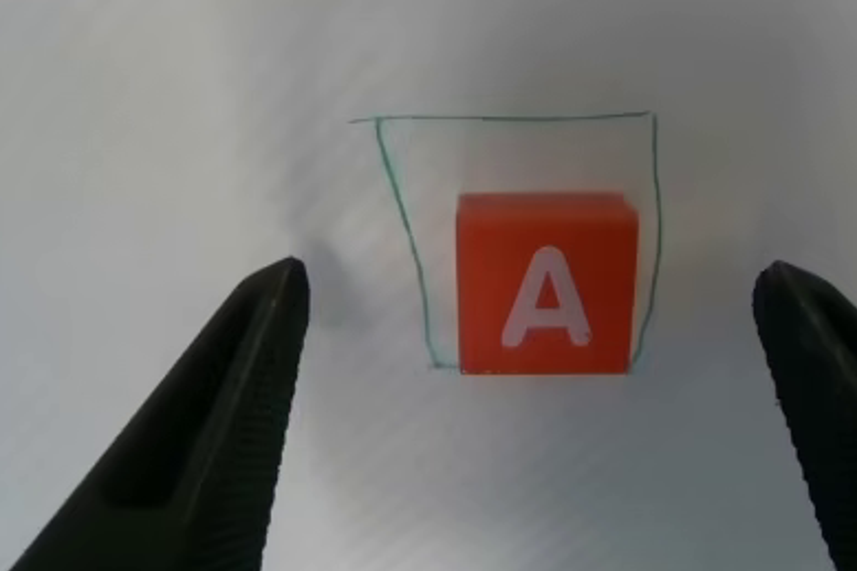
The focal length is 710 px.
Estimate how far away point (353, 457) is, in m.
0.148
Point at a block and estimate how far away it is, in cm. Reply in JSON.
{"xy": [549, 245], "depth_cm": 11.5}
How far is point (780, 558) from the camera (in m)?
0.157
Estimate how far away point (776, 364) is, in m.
0.115
